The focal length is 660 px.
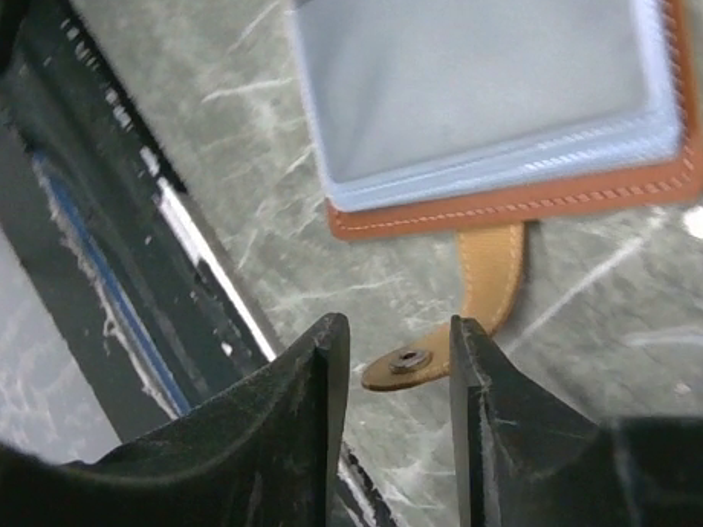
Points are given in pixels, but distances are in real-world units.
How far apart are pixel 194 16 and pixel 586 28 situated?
0.441 ft

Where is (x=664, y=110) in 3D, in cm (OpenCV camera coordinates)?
(6.3, -3.1, 12.6)

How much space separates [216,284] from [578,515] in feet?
0.697

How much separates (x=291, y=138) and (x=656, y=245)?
112mm

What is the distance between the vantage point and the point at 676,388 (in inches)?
5.69

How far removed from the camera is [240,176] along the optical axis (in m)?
0.224

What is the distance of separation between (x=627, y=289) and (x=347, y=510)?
0.428 feet

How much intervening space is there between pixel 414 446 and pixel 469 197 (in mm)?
82

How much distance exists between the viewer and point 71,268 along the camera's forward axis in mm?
302

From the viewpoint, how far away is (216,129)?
226 mm

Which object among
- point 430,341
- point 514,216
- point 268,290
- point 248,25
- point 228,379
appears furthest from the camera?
point 228,379

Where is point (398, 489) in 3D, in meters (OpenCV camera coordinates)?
(0.015, 0.072, 0.211)

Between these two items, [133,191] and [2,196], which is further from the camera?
[2,196]

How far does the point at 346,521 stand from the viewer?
0.759 ft

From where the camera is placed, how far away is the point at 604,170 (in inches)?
5.47

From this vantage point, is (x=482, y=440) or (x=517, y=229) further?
(x=517, y=229)

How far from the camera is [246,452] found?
75mm

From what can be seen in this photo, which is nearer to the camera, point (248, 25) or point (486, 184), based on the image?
point (486, 184)

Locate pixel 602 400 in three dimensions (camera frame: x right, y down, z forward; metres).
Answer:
(0.062, 0.034, 0.158)

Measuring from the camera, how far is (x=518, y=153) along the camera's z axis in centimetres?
15.2

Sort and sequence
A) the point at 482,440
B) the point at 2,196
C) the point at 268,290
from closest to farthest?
the point at 482,440
the point at 268,290
the point at 2,196

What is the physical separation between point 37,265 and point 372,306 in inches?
7.59

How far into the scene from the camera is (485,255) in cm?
16.7
